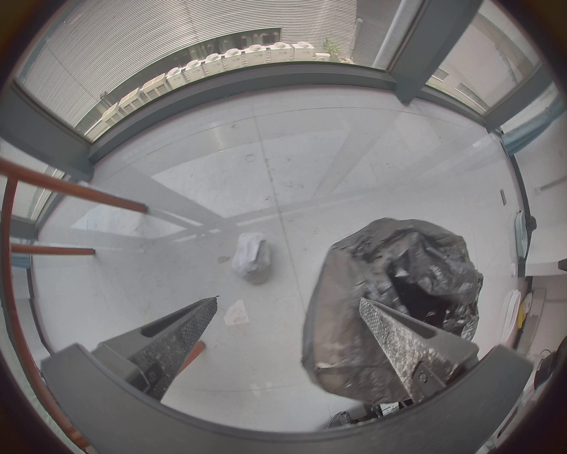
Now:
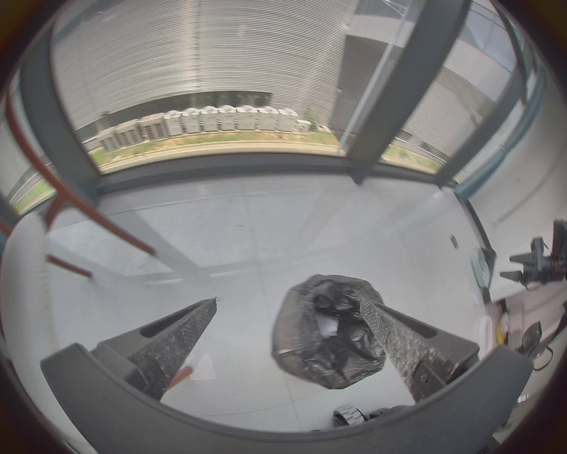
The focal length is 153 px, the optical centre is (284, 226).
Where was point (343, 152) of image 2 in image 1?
[382, 67]
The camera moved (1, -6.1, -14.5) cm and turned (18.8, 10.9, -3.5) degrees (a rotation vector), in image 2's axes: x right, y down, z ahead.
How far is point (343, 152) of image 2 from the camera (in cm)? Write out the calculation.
Same point in image 1: (382, 67)
Lens distortion: too large to triangulate
Estimated depth: about 82.1 cm
